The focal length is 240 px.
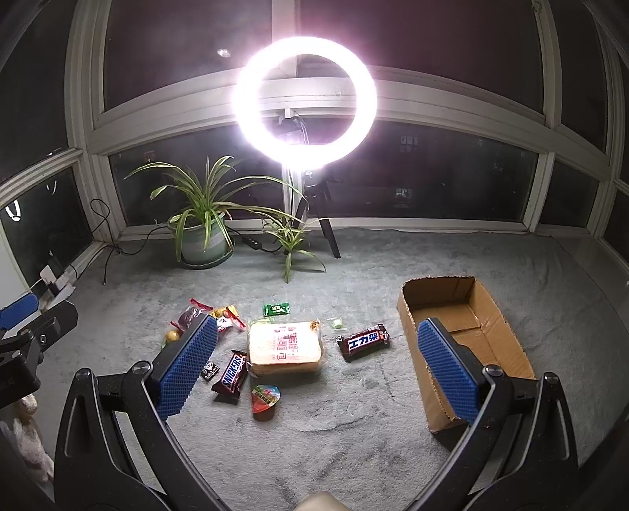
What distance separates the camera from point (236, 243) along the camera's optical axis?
0.65 m

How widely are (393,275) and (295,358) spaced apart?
0.30 meters

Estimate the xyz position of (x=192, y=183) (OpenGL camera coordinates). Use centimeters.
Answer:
(-26.9, 14.2, -47.0)

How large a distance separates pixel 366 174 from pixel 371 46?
0.36m

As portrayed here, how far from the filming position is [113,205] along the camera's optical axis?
652 mm

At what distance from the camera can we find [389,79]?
1.578 ft

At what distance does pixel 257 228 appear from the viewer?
698 mm

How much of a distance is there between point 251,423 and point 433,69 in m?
0.84

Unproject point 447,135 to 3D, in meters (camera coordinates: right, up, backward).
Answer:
(0.375, 0.325, -0.565)

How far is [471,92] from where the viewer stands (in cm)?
46.9

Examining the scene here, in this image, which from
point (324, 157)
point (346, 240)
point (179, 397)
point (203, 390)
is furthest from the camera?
point (346, 240)

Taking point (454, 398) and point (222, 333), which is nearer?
point (454, 398)

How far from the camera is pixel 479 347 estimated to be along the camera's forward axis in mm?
327

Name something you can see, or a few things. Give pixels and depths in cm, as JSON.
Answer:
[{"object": "open cardboard box", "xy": [468, 338], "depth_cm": 34.8}, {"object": "bagged bread loaf", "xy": [286, 347], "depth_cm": 32.6}, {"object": "potted spider plant", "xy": [203, 232], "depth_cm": 50.3}, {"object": "smaller plant", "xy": [291, 240], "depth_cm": 51.9}, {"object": "small triangular packet", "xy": [264, 401], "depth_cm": 27.0}, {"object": "tripod", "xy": [330, 238], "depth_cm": 56.2}]

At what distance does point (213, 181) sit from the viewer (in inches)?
19.63

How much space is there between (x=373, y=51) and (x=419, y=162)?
0.34 metres

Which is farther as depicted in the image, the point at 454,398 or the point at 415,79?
the point at 415,79

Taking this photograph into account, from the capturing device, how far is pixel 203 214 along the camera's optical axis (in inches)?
19.75
